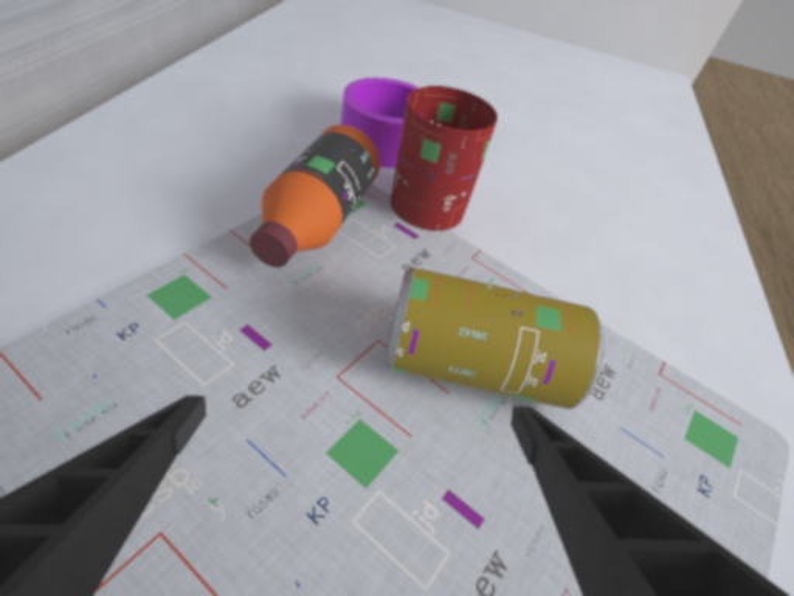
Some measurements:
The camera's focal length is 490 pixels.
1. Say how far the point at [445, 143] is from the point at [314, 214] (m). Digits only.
0.11
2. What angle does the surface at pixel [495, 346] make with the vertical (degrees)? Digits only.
41
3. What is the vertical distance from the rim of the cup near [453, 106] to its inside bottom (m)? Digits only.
0.09
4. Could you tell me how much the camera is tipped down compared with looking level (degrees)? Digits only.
46
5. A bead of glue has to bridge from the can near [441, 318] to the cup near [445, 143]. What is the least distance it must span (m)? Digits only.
0.10
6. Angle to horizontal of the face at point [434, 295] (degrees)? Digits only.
11
